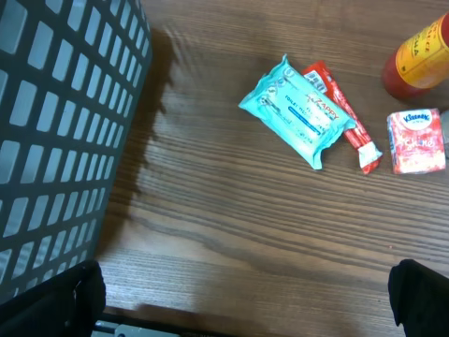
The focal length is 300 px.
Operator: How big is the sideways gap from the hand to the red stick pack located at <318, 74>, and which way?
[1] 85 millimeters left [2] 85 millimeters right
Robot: [2]
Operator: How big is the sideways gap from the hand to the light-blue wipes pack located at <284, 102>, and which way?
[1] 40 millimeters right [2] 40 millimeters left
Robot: [1]
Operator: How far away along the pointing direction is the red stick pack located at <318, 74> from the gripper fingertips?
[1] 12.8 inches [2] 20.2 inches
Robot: [1]
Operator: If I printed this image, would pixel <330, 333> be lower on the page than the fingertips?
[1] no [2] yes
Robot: [2]
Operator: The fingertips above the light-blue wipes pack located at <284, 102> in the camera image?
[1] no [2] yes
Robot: [1]
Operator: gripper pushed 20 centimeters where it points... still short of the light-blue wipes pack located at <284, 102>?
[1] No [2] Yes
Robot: [2]
